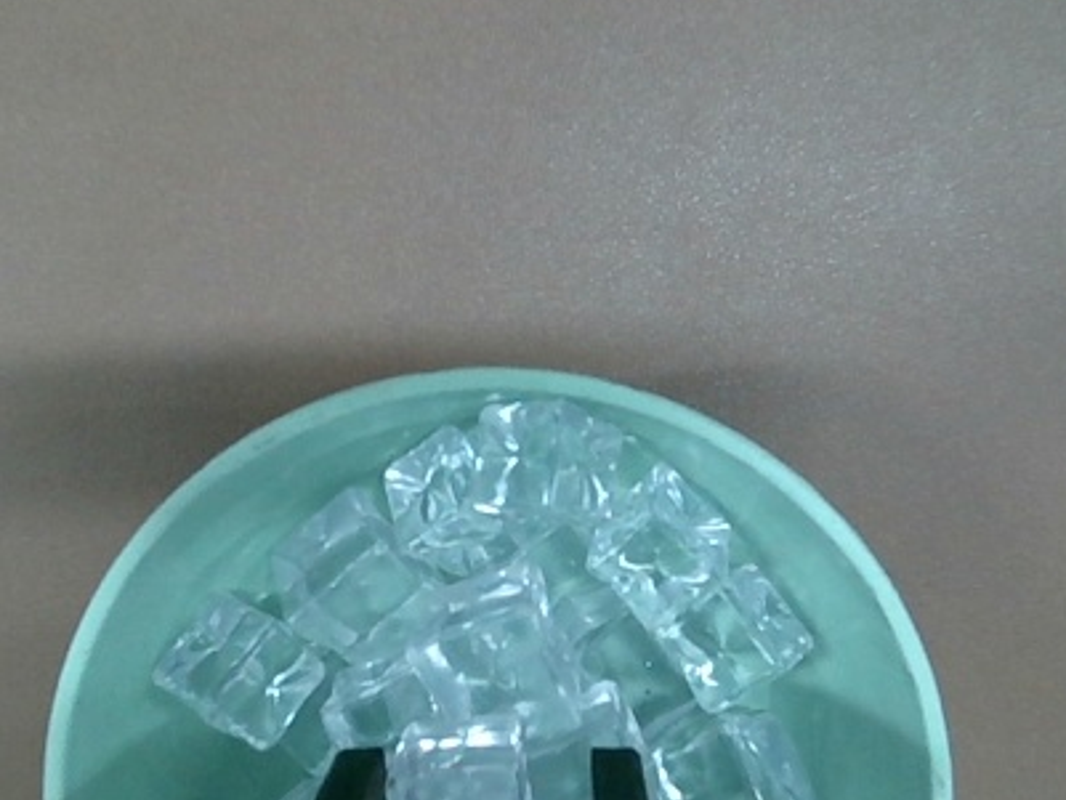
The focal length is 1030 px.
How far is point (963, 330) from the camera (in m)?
0.194
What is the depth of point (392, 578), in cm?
17.5
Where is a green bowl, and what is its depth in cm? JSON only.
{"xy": [150, 793], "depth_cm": 16.8}
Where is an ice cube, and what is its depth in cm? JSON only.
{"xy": [237, 665], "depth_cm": 17.0}
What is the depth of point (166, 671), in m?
0.166
